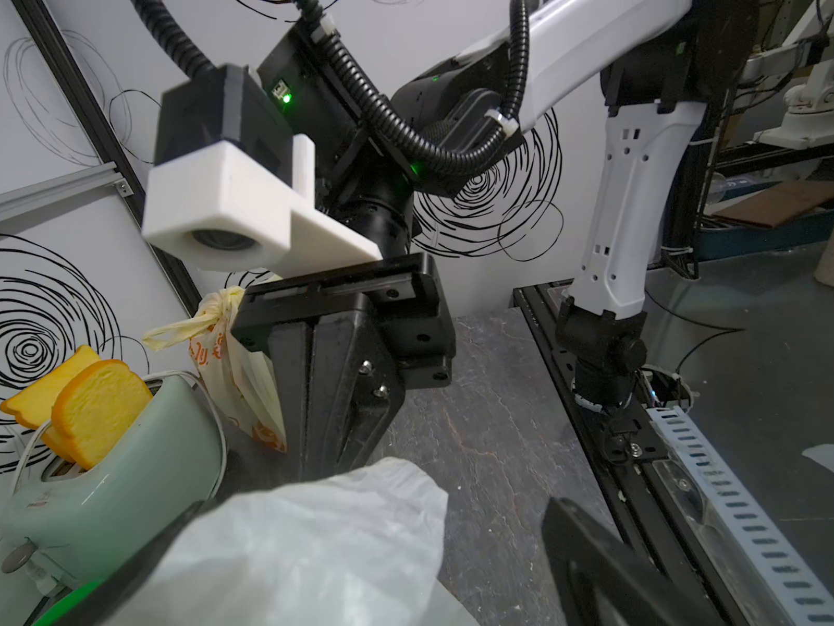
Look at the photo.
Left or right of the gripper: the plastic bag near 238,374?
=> Left.
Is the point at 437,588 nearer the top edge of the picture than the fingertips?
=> No.
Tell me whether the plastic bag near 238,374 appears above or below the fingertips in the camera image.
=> Above.
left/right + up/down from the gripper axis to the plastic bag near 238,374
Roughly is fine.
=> 8 in left, 8 in down.
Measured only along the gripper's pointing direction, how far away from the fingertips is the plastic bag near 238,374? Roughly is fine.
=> Roughly 13 in.
